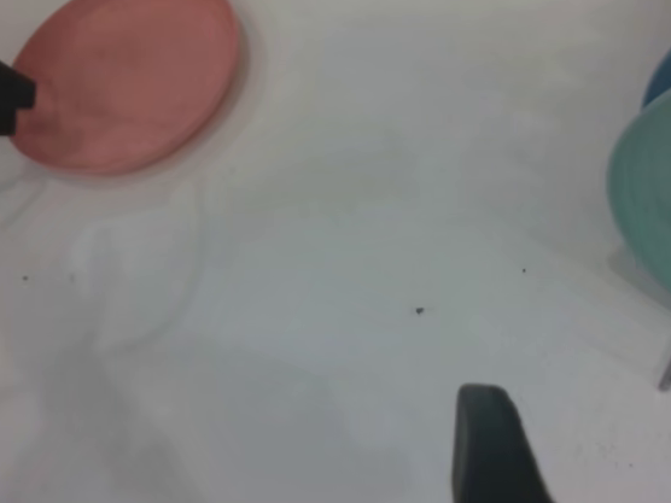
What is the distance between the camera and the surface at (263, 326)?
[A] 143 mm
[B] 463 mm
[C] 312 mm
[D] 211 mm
[B]
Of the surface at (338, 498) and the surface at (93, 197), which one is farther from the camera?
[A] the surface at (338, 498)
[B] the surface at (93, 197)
[B]
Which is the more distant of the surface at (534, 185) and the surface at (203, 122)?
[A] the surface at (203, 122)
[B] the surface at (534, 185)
[A]
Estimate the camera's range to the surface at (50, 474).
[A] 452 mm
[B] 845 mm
[A]
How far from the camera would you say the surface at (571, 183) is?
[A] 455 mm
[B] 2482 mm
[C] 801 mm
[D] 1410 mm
[A]
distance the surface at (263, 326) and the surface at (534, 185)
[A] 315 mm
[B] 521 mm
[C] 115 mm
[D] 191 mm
[D]
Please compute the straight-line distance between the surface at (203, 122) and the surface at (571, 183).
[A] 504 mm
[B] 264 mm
[B]
